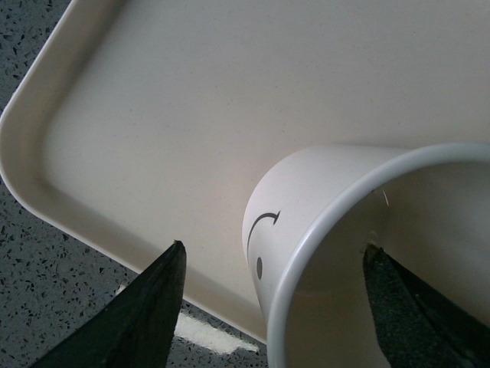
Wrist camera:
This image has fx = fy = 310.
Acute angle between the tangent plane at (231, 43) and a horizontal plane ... 1 degree
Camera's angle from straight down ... 11 degrees
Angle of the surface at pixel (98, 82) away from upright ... 90 degrees
